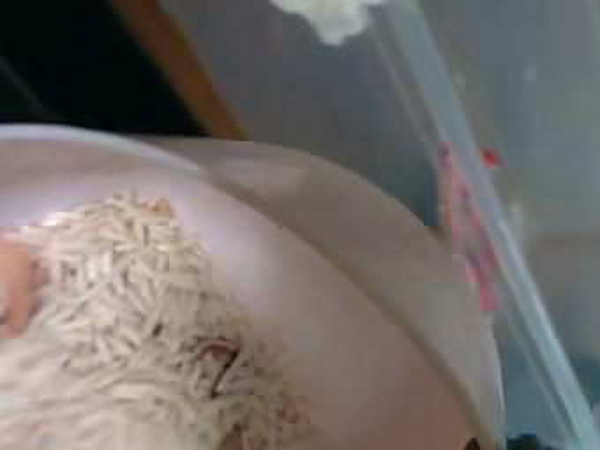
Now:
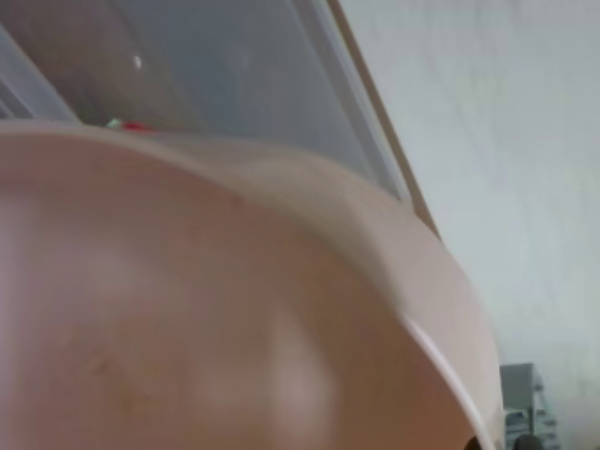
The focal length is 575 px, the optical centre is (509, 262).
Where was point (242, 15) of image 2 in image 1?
[556, 46]
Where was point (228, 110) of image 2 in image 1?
[524, 130]
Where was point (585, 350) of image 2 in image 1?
out of view
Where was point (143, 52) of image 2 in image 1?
[465, 76]
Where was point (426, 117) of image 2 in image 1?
out of view
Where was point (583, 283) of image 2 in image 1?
out of view
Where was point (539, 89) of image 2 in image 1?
out of view
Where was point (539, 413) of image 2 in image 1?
out of view
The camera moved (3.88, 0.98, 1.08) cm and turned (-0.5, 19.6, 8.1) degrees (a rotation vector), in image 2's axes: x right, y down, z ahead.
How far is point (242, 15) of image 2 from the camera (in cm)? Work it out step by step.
Same point in image 1: (556, 46)
Lens distortion: small
With the camera's turn undone = (556, 46) rotated by (0.5, -19.6, -8.1) degrees = (323, 41)
Shift in x = 323 − 242 = 81 px
Pixels from centre = 323 − 509 = -186 px
Depth = (focal length × move right − pixels from centre × move ahead) ÷ shift = (575 × 3.88 − (-186) × 1.08) ÷ 81 = (2231 − (-200.88)) ÷ 81 = 2431.88 ÷ 81 = 30.0 cm
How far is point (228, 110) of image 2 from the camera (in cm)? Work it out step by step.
Same point in image 1: (524, 130)
Lens distortion: small
With the camera's turn undone = (524, 130) rotated by (0.5, -19.6, -8.1) degrees = (301, 131)
Shift in x = 301 − 228 = 73 px
Pixels from centre = 301 − 509 = -208 px
Depth = (focal length × move right − pixels from centre × move ahead) ÷ shift = (575 × 3.88 − (-208) × 1.08) ÷ 73 = (2231 − (-224.64)) ÷ 73 = 2455.64 ÷ 73 = 33.6 cm
